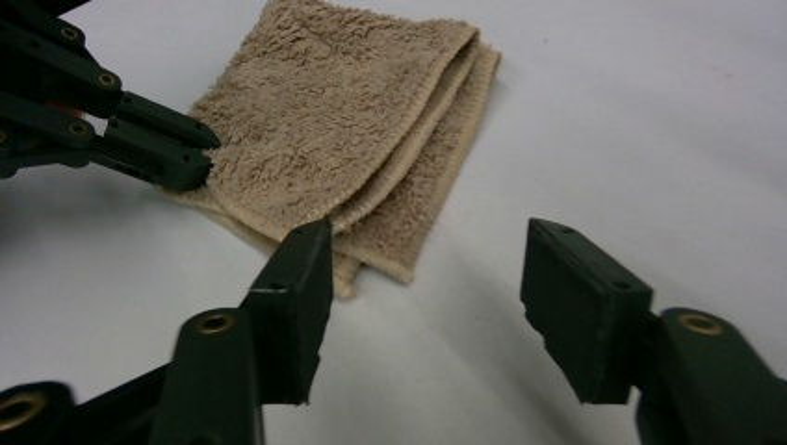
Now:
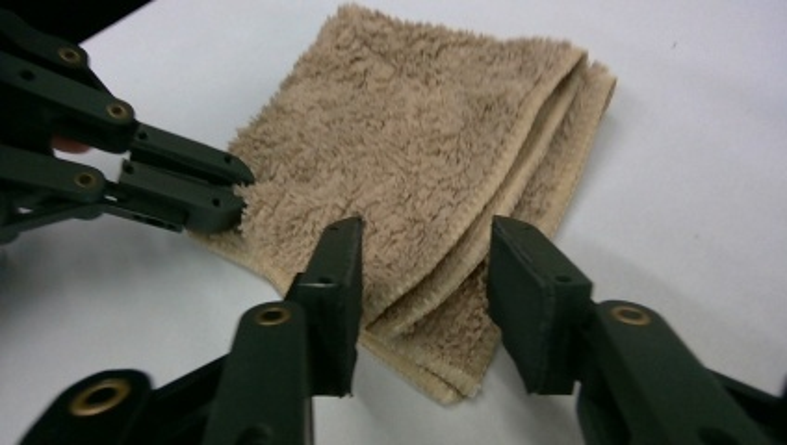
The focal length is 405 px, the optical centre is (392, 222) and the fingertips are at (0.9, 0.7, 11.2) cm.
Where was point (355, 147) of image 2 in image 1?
[299, 109]
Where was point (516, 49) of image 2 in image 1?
[427, 28]
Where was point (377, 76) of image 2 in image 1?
[317, 55]
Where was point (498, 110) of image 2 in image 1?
[413, 71]
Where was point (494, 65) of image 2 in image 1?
[411, 42]
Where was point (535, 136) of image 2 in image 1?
[443, 91]
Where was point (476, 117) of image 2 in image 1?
[396, 79]
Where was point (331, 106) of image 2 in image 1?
[279, 82]
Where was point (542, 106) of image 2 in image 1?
[447, 67]
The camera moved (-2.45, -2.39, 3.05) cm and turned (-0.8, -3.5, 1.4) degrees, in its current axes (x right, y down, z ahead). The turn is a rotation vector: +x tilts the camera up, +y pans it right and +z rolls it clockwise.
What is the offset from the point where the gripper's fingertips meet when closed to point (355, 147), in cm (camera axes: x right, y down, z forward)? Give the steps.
Match in image 1: (299, 109)
Lens distortion: small
Without the rotation = (299, 109) rotated by (0.8, 3.5, -1.4) degrees = (322, 106)
Parallax in y = 106 - 147 = -41 px
Pixels from centre = 106 - 222 = -116 px
Depth = (focal length × move down - pixels from centre × move ahead) / parallax = (405 × (-2.39) - (-116) × 3.05) / (-41) = (-967.95 - (-353.8)) / (-41) = -614.15 / (-41) = 15.0 cm
Right of the camera = (x - centre x) × depth / focal length = (355 - 392) × 15.0 / 405 = -1.4 cm
Down from the camera = (y - centre y) × depth / focal length = (147 - 222) × 15.0 / 405 = -2.8 cm
Offset = (right, down, depth) - fingertips = (-1.4, -2.8, 15.0) - (0.9, 0.7, 11.2) = (-2.3, -3.5, 3.8) cm
Between the fingers? no
